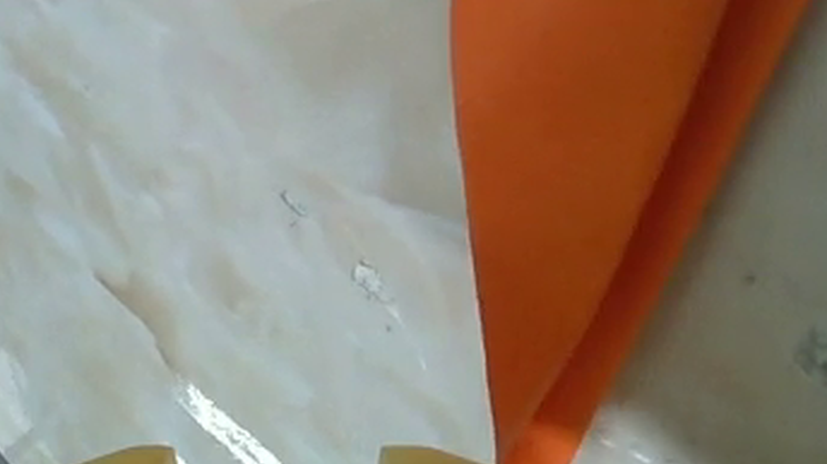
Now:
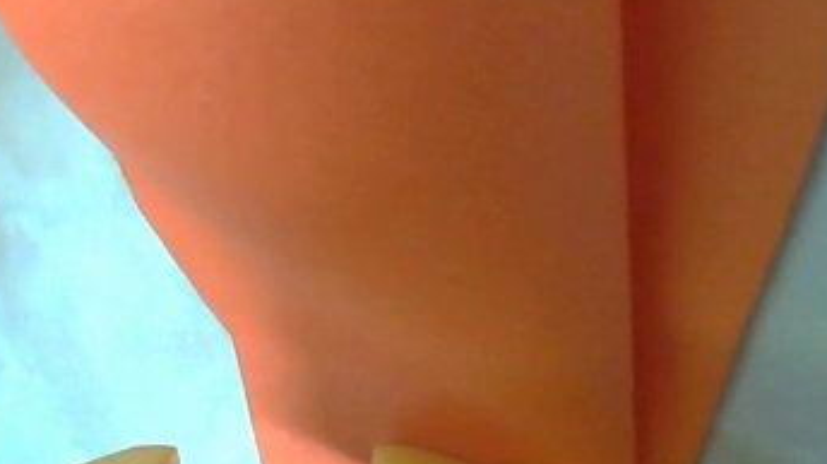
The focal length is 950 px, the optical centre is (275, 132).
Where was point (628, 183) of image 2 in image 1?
moved
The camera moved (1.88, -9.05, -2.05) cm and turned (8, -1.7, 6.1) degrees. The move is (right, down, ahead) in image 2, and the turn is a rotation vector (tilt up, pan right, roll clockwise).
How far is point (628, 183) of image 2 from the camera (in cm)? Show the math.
Match in image 1: it moved, so can't triangulate
Depth ≈ 6.7 cm
